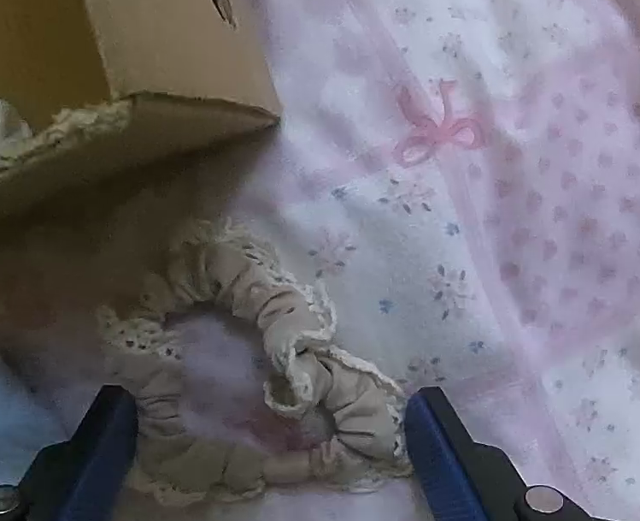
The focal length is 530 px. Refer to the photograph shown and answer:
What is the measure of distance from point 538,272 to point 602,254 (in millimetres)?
18

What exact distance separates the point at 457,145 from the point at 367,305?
45 mm

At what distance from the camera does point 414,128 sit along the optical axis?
0.414 feet

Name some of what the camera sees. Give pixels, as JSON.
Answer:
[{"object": "beige lace scrunchie", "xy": [251, 406]}]

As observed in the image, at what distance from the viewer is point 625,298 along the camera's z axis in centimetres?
11.5

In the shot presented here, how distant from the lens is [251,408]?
0.410 feet

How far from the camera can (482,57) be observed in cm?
12.6

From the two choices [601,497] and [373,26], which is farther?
[373,26]

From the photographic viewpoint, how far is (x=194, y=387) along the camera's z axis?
128 mm

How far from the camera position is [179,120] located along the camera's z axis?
0.227 feet

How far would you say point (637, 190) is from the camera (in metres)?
0.115

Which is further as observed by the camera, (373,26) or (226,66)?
(373,26)

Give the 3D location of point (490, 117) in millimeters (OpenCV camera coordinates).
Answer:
(43, -35, 123)

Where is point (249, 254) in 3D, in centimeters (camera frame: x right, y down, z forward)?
(-1.7, -0.1, 12.4)

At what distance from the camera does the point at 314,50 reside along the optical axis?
0.139 meters

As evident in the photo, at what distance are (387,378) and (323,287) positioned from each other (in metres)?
0.026

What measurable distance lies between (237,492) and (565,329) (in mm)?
89

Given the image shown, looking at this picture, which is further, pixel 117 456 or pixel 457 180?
pixel 457 180
